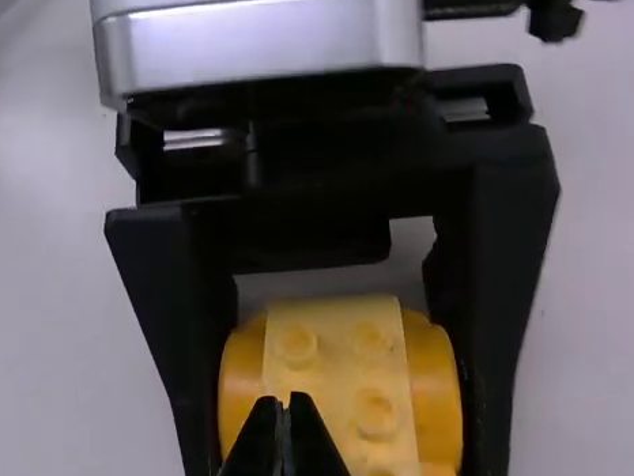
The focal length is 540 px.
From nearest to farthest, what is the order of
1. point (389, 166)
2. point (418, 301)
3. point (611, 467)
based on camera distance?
point (389, 166) < point (611, 467) < point (418, 301)

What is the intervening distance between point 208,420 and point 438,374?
52 mm

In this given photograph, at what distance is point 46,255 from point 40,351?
0.046 meters

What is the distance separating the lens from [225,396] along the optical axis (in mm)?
120

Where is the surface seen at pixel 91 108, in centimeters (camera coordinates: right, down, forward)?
(-12.0, -6.9, 27.6)

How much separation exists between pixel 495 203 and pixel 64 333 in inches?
5.65

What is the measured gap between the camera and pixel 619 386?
0.153 m

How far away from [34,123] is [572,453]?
275mm

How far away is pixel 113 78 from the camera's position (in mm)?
67

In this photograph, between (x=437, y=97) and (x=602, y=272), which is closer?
(x=437, y=97)

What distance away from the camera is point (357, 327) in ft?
0.402

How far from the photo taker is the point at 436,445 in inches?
4.45

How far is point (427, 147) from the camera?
4.53 inches

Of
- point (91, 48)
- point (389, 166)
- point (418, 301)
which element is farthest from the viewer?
point (91, 48)

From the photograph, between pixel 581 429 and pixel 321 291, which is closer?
pixel 581 429

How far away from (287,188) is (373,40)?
5.5 centimetres

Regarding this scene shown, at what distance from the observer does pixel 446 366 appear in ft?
0.393

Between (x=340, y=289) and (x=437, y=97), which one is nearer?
(x=437, y=97)

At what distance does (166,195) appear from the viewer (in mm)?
129

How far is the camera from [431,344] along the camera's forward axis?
0.403ft

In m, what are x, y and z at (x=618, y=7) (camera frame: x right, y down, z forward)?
(0.169, -0.129, 0.306)

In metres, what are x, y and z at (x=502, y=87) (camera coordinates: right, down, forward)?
(0.043, -0.035, 0.127)

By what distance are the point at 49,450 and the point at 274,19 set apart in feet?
0.465
